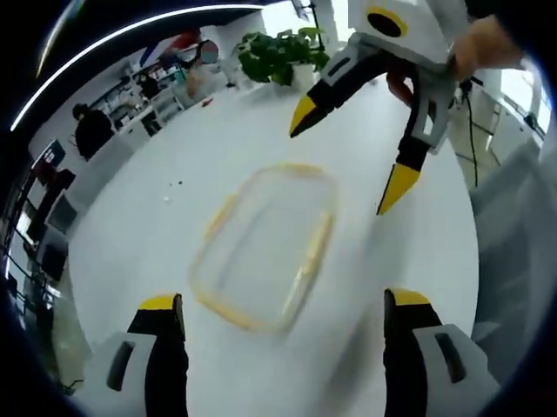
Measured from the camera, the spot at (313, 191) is 283 millimetres away.
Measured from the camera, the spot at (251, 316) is 184 millimetres away.
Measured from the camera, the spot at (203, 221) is 286 millimetres away.
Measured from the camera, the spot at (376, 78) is 674 millimetres away.
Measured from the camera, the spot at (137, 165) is 535 millimetres away.
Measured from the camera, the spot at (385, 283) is 178 millimetres away.
